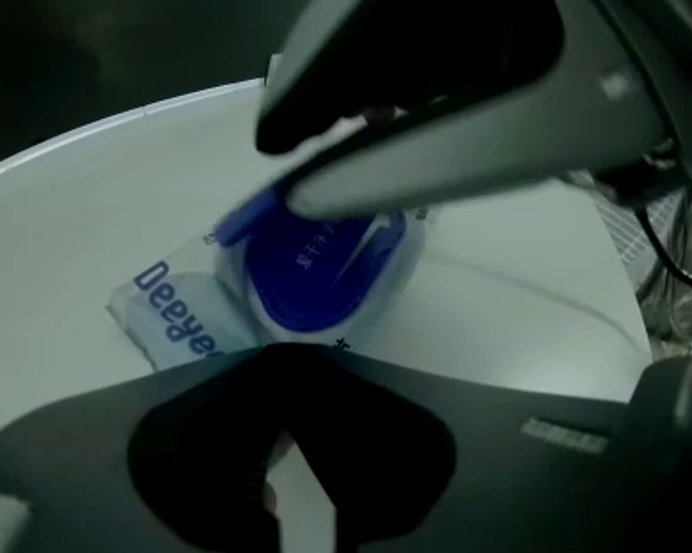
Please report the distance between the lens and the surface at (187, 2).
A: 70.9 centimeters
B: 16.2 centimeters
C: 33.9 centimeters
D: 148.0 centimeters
B
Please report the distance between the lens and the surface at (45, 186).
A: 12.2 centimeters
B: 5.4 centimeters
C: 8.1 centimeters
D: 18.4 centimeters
A
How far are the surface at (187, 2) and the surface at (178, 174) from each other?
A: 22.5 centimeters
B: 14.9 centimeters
A
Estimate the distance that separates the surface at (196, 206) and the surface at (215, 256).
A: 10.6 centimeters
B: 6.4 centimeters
B
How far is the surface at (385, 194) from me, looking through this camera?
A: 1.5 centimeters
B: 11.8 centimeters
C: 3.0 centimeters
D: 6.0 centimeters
D
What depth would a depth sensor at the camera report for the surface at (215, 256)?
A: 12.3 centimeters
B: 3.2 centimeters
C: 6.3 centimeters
A
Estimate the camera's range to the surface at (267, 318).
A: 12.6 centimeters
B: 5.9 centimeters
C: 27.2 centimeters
A
